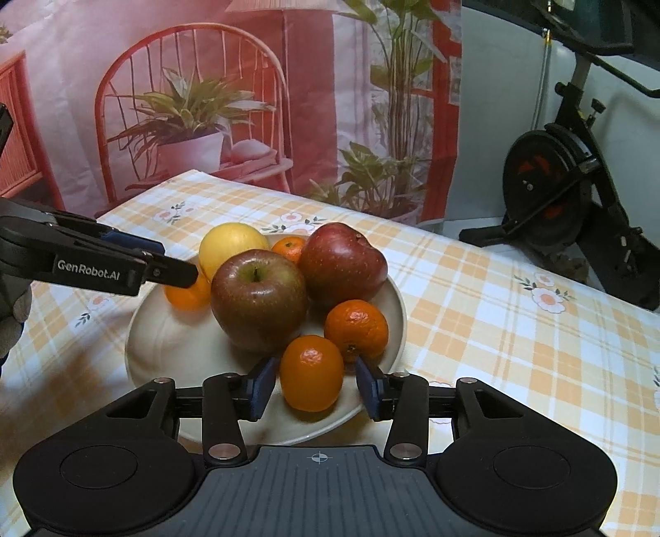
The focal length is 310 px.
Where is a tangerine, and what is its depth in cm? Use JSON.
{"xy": [312, 364], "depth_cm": 16.0}
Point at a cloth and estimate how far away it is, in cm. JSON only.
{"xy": [576, 353], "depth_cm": 18.1}
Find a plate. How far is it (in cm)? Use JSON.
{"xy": [186, 347], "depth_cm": 21.0}
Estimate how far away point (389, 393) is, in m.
0.097
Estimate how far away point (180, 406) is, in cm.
8.5
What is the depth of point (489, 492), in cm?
4.0
